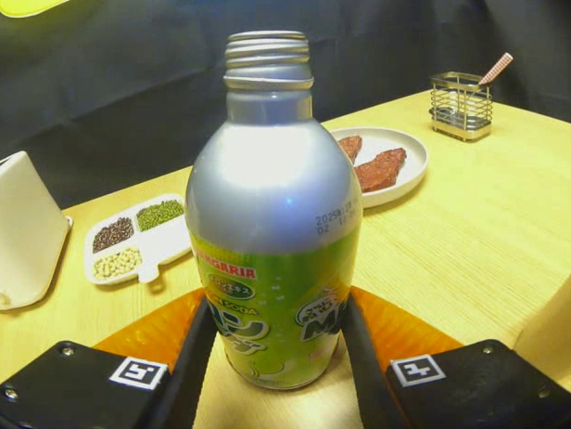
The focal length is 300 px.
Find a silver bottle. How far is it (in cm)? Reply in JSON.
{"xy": [271, 197], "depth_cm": 8.2}
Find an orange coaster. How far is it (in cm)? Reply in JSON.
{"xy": [150, 336], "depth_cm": 9.1}
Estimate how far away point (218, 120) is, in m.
0.603
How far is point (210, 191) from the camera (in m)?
0.087
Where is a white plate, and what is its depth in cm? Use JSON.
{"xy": [414, 155], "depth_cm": 37.4}
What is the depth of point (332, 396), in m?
0.139
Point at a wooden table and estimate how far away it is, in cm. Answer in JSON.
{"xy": [512, 224], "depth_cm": 24.0}
